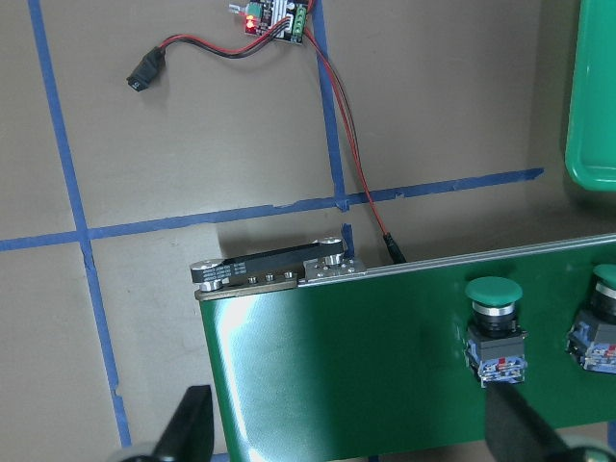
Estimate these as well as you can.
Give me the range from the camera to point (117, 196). 403 millimetres.
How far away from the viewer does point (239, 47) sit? 385 millimetres.
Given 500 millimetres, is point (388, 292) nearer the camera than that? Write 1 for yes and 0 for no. 1
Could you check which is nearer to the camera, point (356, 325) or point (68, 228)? Point (356, 325).
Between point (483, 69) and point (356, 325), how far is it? 247 millimetres.
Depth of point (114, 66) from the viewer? 386 millimetres.
